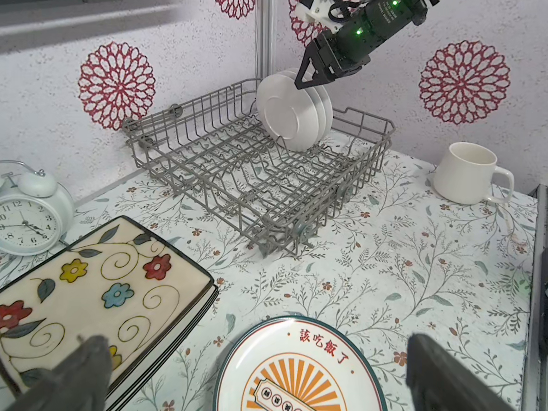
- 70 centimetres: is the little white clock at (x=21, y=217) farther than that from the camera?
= No.
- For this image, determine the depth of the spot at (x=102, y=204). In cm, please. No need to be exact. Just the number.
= 60
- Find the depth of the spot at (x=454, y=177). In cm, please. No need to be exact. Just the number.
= 62
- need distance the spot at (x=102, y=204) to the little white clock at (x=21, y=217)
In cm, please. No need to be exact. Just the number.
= 15
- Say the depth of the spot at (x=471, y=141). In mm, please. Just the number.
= 730
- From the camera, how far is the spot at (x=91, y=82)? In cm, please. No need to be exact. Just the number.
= 57
